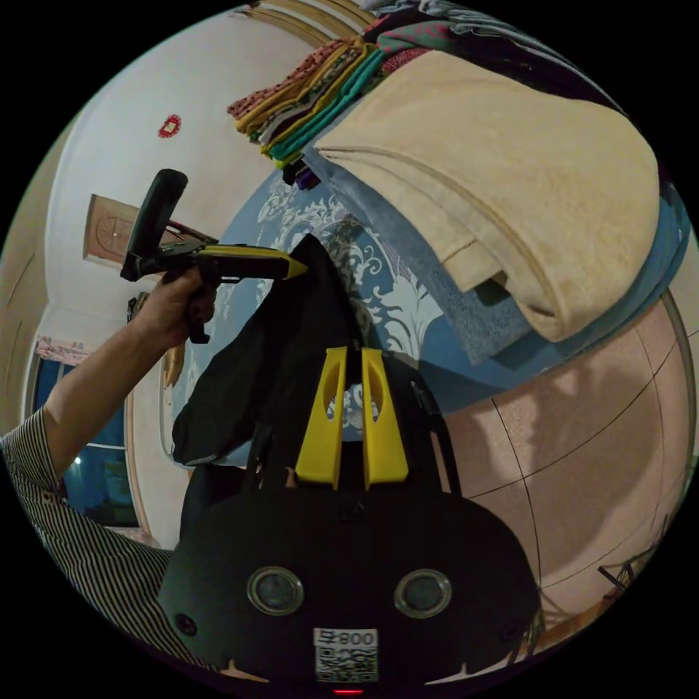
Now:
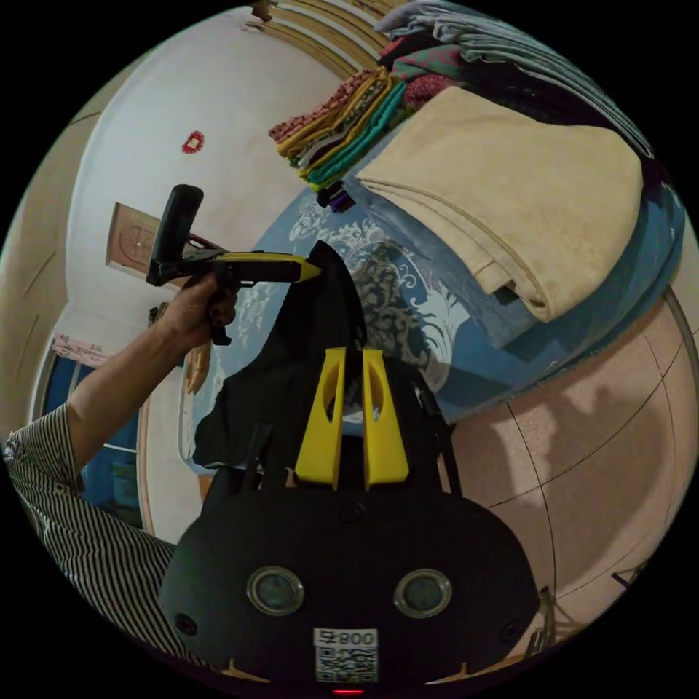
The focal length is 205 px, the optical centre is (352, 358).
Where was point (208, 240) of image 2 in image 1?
[184, 225]
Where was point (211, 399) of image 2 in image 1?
[186, 391]
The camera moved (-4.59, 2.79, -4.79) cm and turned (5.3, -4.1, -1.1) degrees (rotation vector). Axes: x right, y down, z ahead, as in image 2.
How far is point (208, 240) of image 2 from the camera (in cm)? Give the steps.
Match in image 1: (184, 225)
Lens distortion: too large to triangulate
Depth by eye ≈ 224.3 cm
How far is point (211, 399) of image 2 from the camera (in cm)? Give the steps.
Match in image 1: (186, 391)
Lens distortion: too large to triangulate
Depth by eye ≈ 98.1 cm
